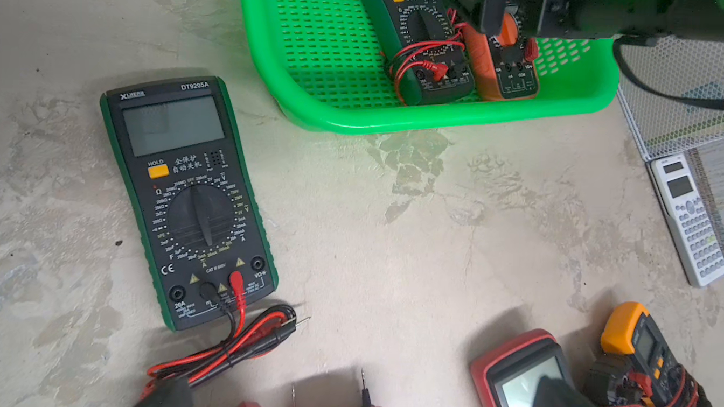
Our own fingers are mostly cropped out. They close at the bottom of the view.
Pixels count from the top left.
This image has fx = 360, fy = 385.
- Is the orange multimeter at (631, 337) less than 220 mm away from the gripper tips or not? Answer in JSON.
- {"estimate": false}
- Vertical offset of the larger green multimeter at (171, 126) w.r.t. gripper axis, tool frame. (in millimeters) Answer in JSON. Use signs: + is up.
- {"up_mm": 8}
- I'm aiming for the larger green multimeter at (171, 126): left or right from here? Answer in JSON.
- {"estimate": "left"}
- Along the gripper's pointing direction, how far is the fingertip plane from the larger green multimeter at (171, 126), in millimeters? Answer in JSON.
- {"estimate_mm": 197}
